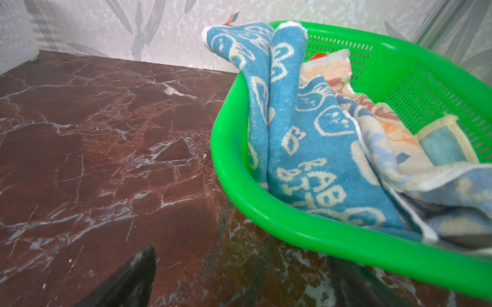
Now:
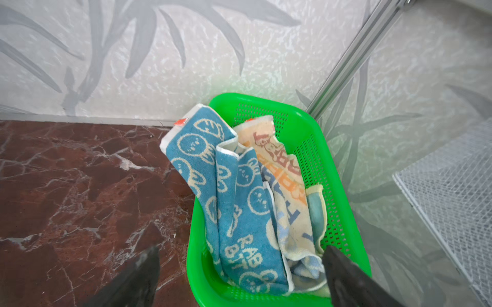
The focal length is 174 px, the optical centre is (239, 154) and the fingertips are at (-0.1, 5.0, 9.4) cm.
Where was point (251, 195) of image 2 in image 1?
[320, 117]
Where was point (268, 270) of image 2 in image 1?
[361, 208]
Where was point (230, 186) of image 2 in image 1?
[291, 68]
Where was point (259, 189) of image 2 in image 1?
[334, 108]
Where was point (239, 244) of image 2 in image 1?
[302, 168]
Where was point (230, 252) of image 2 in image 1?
[285, 174]
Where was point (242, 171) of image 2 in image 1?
[306, 99]
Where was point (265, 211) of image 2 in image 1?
[347, 130]
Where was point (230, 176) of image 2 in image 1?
[293, 55]
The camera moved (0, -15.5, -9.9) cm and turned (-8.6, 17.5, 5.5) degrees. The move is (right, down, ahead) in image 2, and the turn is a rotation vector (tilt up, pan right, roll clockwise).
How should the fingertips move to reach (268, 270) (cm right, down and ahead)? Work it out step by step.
Same point in image 1: (361, 208)
Lens distortion: small
Without the rotation = (361, 208) rotated by (8.6, -17.5, -5.5) degrees = (294, 167)
Parallax in y = 167 - 270 = -103 px
Pixels from centre = 167 - 154 = 13 px
Depth = (focal length * move down - pixels from centre * move ahead) / parallax = (174 * (-15.5) - 13 * (-9.9)) / (-103) = (-2697 - (-128.7)) / (-103) = -2568.3 / (-103) = 24.9 cm
Right of the camera ≈ 4.2 cm
Down from the camera ≈ 15.6 cm
From the fingertips = (right, down, depth) - fingertips = (4.2, 15.6, 24.9) - (-0.1, 5.0, 9.4) = (4.3, 10.6, 15.5) cm
Between the fingers? no
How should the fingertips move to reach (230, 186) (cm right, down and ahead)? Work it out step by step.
Same point in image 1: (291, 68)
Lens distortion: small
Without the rotation = (291, 68) rotated by (8.6, -17.5, -5.5) degrees = (228, 34)
Parallax in y = 34 - 186 = -152 px
Pixels from centre = 34 - 154 = -120 px
Depth = (focal length * move down - pixels from centre * move ahead) / parallax = (174 * (-15.5) - (-120) * (-9.9)) / (-152) = (-2697 - 1188) / (-152) = -3885 / (-152) = 25.6 cm
Right of the camera ≈ -1.4 cm
Down from the camera ≈ 4.4 cm
From the fingertips = (right, down, depth) - fingertips = (-1.4, 4.4, 25.6) - (-0.1, 5.0, 9.4) = (-1.3, -0.6, 16.2) cm
Between the fingers? no
